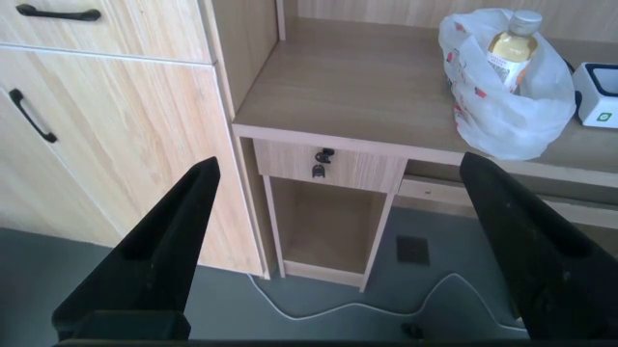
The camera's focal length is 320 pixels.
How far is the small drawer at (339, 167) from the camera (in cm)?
62.3
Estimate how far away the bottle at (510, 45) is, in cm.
46.9
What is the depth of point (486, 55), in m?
0.497
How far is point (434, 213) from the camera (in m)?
1.215
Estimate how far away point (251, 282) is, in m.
1.053
